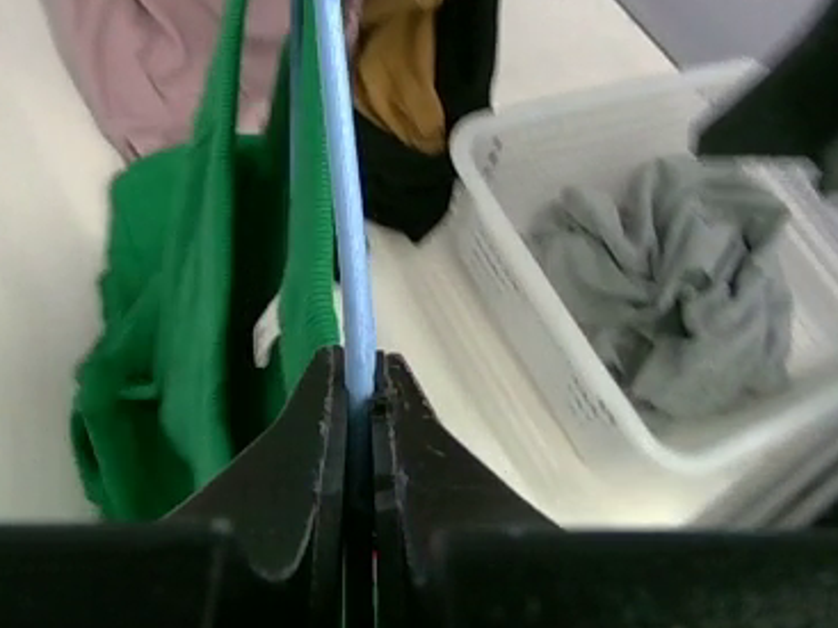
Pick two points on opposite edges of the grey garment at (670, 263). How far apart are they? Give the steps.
Physical span ≈ 18.1 cm
Edges: (639, 170), (720, 413)
Span in pixels = √((720 − 639)² + (413 − 170)²) = 256 px
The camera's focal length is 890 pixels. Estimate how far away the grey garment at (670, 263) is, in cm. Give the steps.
Depth = focal length × physical span / span in pixels = 890 × 18.1 / 256 = 62.9 cm
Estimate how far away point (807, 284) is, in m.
0.73
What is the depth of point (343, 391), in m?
0.12
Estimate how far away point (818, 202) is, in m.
0.71
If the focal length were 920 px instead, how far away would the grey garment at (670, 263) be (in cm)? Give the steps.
Depth = focal length × physical span / span in pixels = 920 × 18.1 / 256 = 65.0 cm
